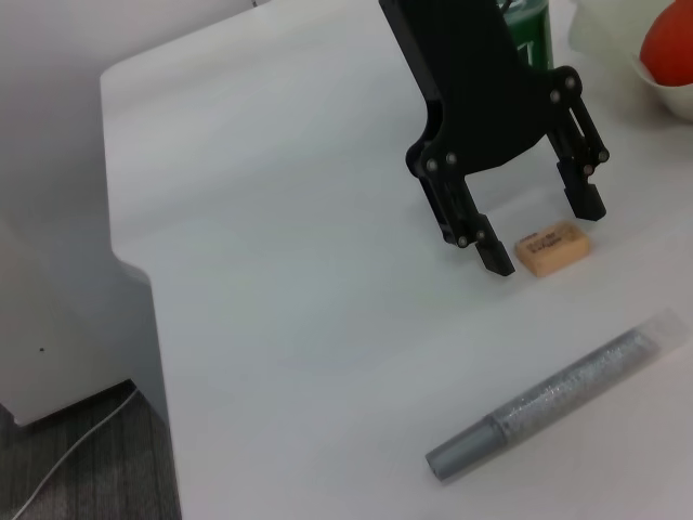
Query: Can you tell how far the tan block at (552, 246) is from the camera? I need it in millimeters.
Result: 344 millimeters
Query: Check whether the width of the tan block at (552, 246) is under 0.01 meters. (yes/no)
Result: no
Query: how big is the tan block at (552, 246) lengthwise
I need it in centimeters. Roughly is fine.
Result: 3 centimeters
